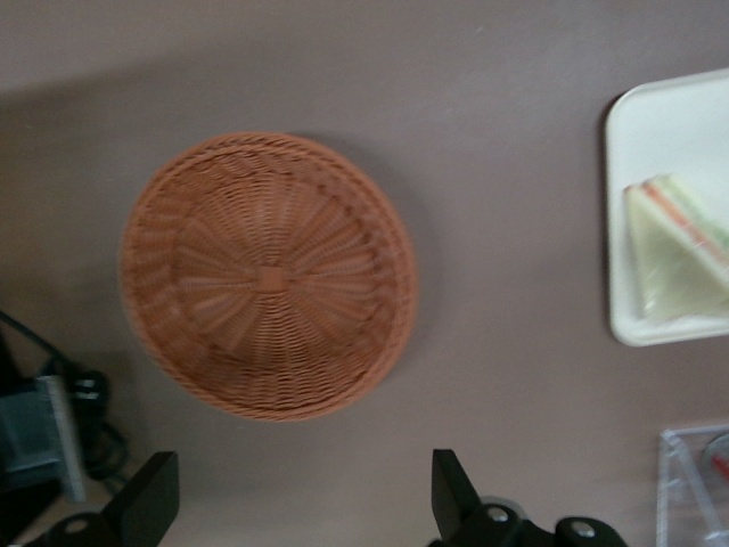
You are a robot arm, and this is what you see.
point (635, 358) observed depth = 0.49 meters
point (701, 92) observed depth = 0.42 meters
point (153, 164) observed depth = 0.46 meters
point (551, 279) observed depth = 0.47 meters
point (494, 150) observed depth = 0.44 meters
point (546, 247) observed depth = 0.46 meters
